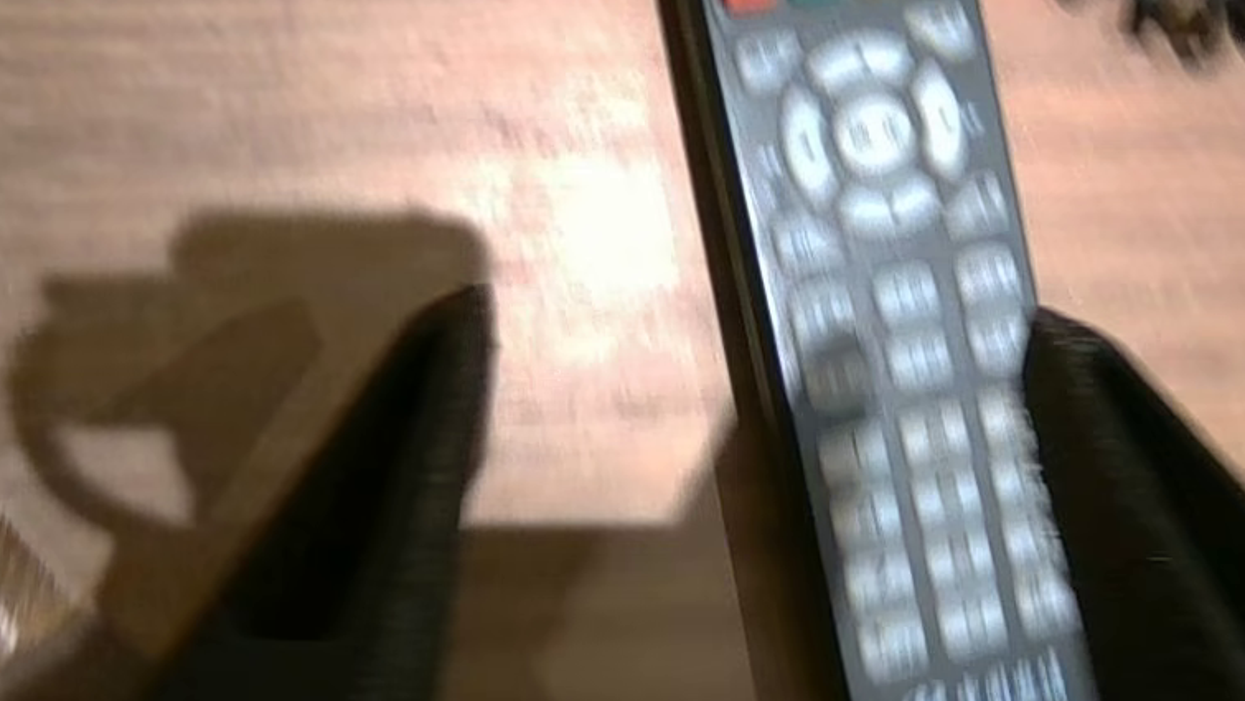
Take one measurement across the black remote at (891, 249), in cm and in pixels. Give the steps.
True span ≈ 5.0 cm
Edges: (734, 281), (1020, 223)
Apparent span = √((1020 − 734)² + (281 − 223)²) = 292 px
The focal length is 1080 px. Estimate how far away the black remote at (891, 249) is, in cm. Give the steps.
Depth = focal length × true span / apparent span = 1080 × 5.0 / 292 = 18.5 cm
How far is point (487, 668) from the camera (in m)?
0.188
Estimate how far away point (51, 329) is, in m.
0.171
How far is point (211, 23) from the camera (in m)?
0.173
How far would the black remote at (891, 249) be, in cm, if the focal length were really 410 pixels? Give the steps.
Depth = focal length × true span / apparent span = 410 × 5.0 / 292 = 7.0 cm
